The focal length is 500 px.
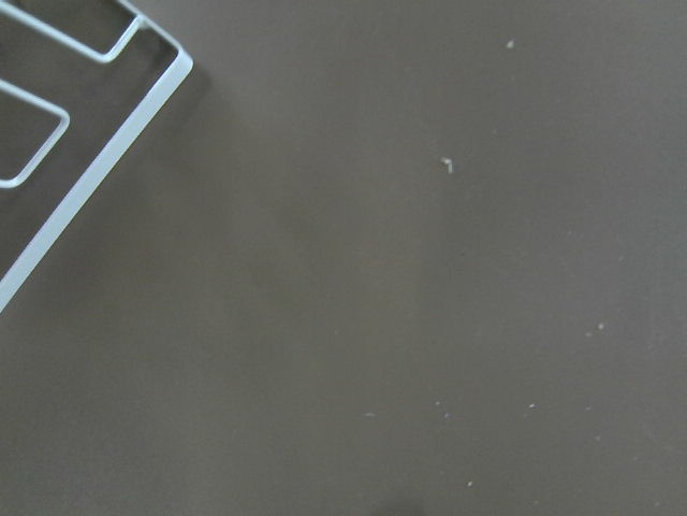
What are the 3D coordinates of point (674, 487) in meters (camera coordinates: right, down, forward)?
(0.152, 0.104, 0.227)

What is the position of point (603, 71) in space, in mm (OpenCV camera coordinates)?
(120, -87, 229)

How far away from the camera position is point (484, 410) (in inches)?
9.09

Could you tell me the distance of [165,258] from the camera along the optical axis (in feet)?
0.779

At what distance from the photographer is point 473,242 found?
0.231 meters

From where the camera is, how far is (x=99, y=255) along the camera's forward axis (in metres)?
0.239

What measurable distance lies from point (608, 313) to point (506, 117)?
101 mm

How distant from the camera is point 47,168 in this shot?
0.778 ft

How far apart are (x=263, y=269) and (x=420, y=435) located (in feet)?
0.350

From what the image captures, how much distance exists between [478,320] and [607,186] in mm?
85

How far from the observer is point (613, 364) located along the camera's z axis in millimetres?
229

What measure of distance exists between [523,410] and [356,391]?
0.077 meters

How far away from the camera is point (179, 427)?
0.777 feet

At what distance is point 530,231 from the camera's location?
0.755 ft

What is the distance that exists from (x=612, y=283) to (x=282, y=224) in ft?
0.506

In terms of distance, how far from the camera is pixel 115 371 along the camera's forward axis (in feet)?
0.782

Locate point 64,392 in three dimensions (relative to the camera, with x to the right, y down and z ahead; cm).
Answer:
(-13.4, 6.3, 24.0)

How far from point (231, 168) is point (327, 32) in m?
0.078
